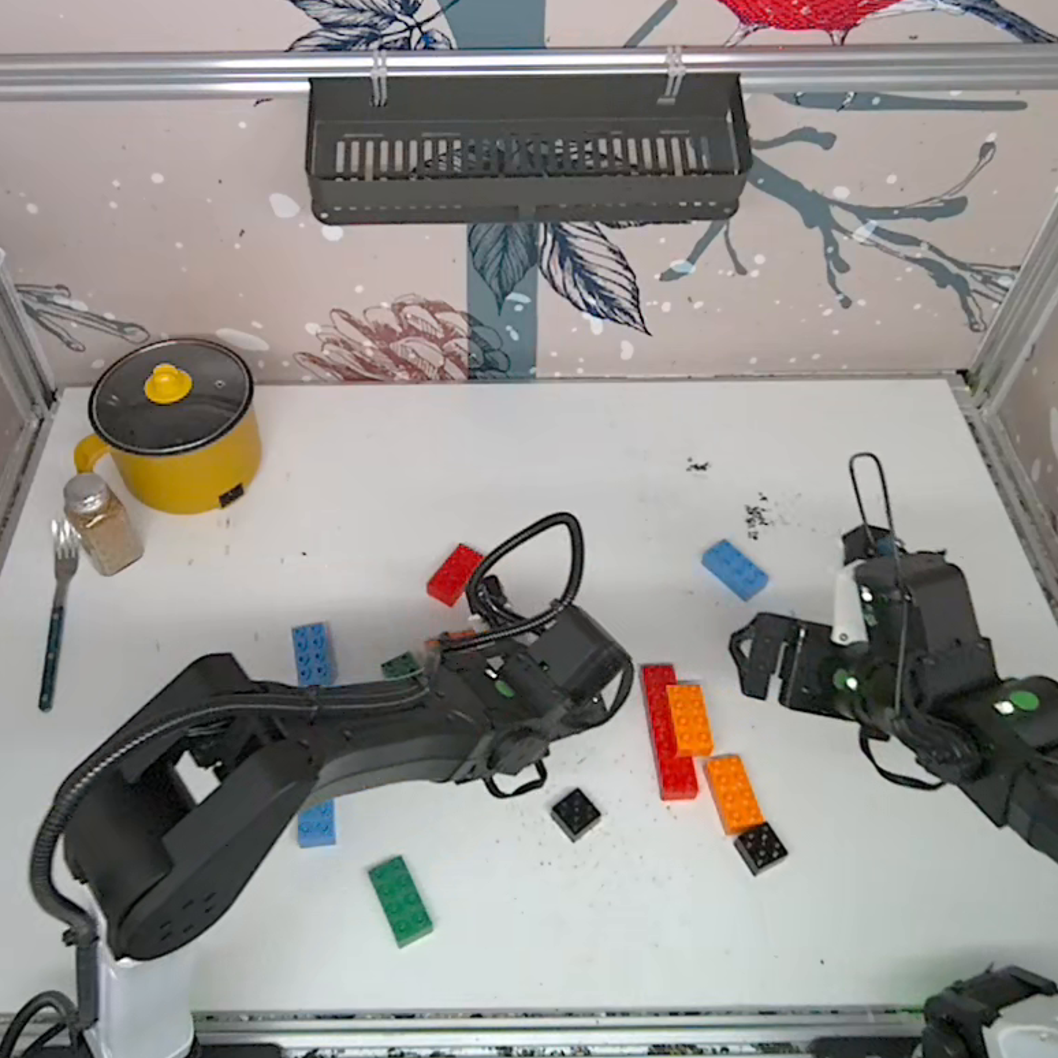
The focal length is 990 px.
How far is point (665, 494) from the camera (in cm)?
111.9
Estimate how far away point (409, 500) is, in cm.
112.2
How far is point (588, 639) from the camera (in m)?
0.717
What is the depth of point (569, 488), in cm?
111.8
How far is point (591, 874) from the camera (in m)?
0.857
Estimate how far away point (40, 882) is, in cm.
45.8
